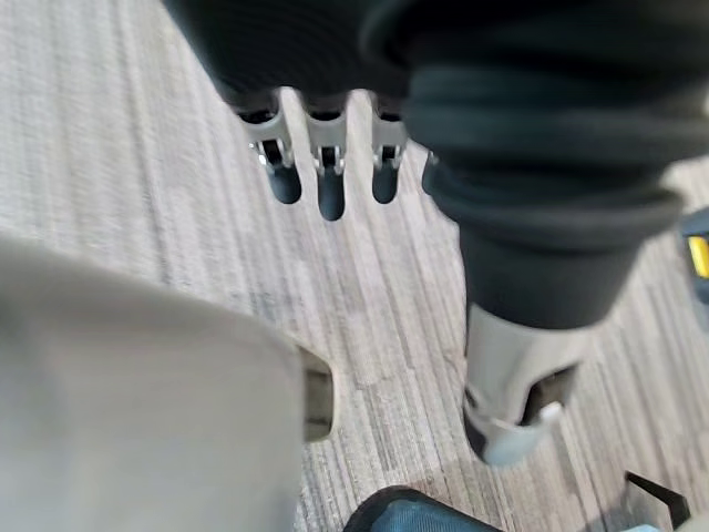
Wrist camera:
Distance of the point at column 480, row 464 relative to the point at column 358, row 84? I need it in centimetres. 64.1
Distance of the point at column 635, row 276 relative to the point at column 505, row 421? I need it in centimetres. 115.2
Distance of the point at column 381, row 222 relative to the point at column 583, row 472? I need it in centimetres. 66.1
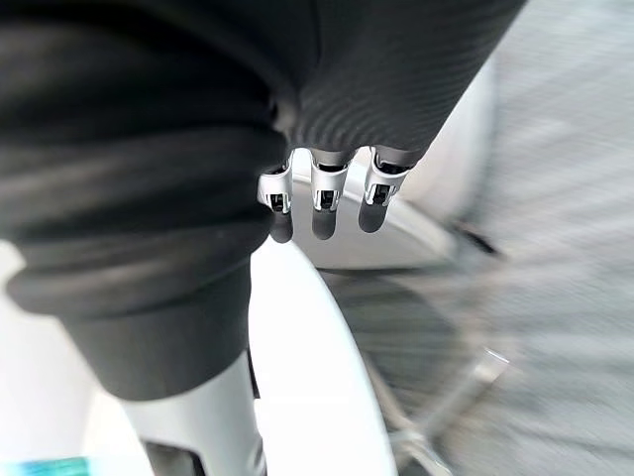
Distance of the point at column 408, row 126 relative to the point at column 227, row 337? I need it in centimetres. 7.1
Distance of the point at column 465, row 61 relative to the point at column 503, row 68? I need it in centimetres. 77.9
Distance of the point at column 175, row 433 relative to the point at column 194, row 447? I need it in centimetres. 0.6
